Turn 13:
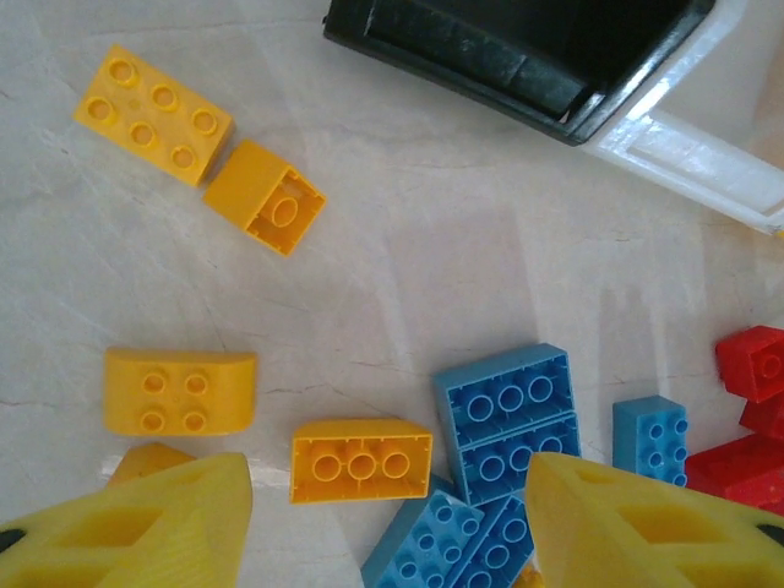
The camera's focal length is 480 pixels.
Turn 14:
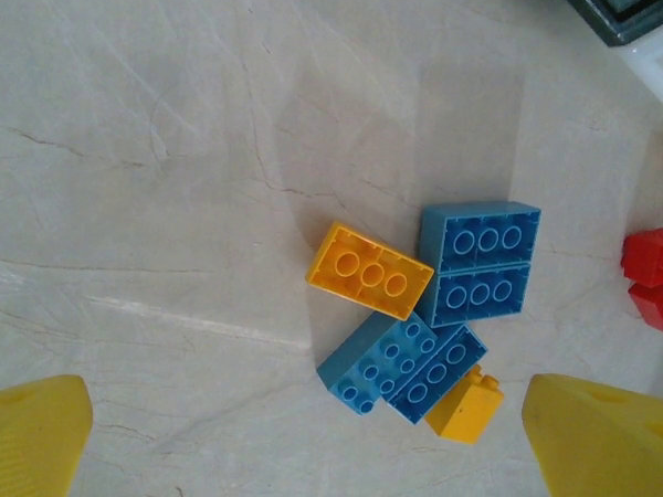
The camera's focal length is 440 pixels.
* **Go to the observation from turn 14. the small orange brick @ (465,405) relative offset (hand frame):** 0.096 metres right, 0.132 metres down, 0.117 metres forward
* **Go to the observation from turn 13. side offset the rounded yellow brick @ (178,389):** 0.085 metres left
